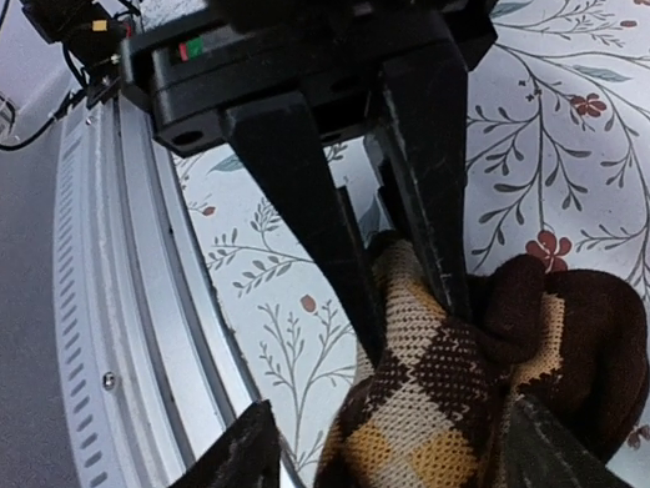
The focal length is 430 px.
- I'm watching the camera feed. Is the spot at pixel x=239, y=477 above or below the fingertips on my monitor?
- below
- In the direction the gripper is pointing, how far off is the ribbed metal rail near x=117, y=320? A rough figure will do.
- 3 inches
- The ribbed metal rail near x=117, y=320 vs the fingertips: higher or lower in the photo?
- higher
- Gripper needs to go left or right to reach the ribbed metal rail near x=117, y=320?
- left
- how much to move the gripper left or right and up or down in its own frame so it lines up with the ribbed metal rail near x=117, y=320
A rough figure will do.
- left by 6 inches / down by 2 inches
